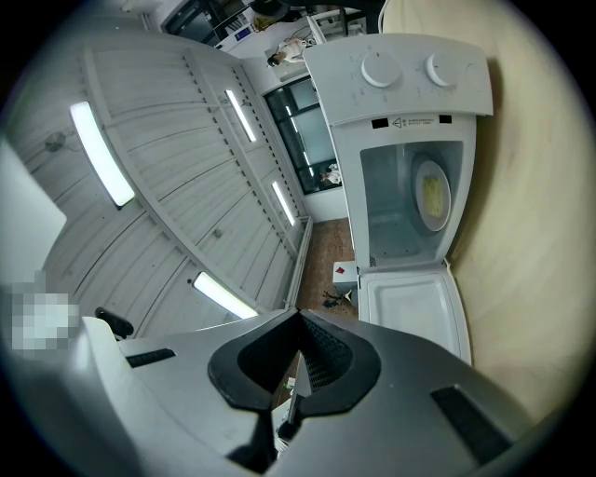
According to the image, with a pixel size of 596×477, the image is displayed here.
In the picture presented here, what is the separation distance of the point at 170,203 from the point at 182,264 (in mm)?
796

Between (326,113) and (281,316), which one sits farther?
(326,113)

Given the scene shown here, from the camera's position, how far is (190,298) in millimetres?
1486

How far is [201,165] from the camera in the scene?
6.151 ft

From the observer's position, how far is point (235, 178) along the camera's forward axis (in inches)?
100.66

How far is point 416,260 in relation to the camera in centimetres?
29.6

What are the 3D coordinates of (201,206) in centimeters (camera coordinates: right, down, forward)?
(-146.0, -48.5, 184.3)

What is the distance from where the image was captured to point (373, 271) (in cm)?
33.5

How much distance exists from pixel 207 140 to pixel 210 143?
0.318 feet

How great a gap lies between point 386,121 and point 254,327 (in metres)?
0.25

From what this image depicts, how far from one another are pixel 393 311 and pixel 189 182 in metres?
2.50

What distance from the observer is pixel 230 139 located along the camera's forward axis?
7.823 feet

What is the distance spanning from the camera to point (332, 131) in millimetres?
155

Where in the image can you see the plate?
(432,195)

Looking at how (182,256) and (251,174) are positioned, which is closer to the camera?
(182,256)

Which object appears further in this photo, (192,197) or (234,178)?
(234,178)

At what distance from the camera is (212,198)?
2042 millimetres

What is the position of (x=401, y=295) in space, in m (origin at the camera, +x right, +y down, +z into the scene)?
(0.238, 0.132, 0.270)
